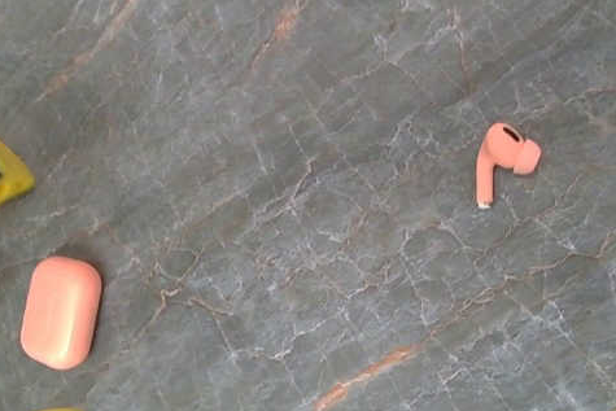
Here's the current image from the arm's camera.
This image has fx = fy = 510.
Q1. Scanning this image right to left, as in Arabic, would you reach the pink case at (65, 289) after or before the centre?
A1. after

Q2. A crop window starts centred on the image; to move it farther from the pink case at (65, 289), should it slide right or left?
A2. right

